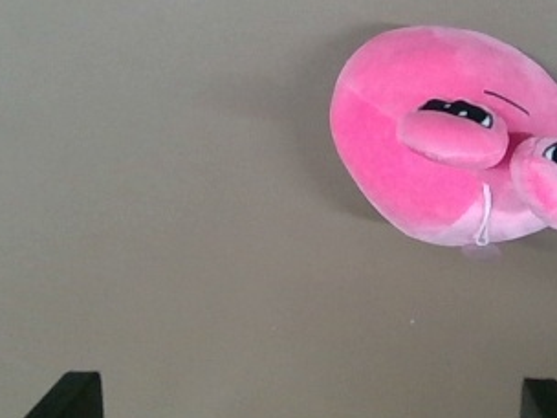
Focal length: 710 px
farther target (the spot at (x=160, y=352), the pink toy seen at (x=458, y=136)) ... the spot at (x=160, y=352)
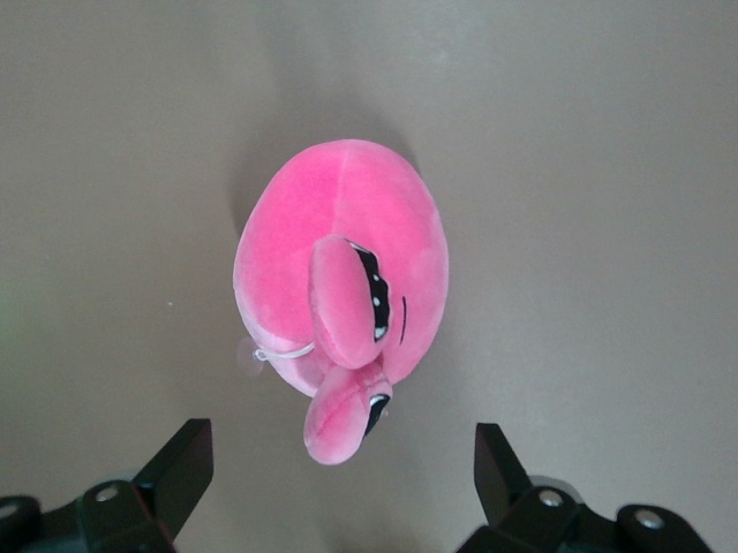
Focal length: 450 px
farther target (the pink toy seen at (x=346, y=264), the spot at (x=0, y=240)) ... the spot at (x=0, y=240)
